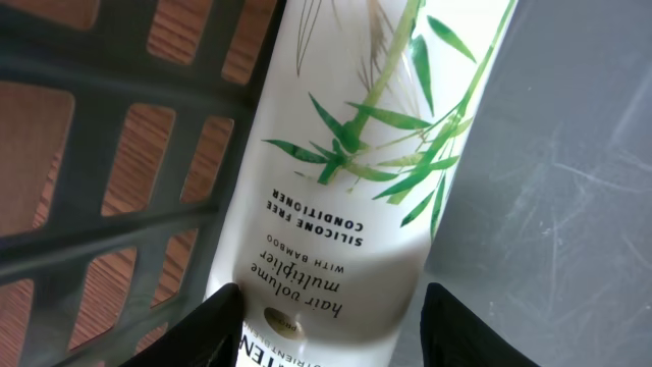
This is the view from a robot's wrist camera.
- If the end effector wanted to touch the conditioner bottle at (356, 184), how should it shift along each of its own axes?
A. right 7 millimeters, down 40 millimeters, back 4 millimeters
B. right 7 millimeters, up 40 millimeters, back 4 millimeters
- B.
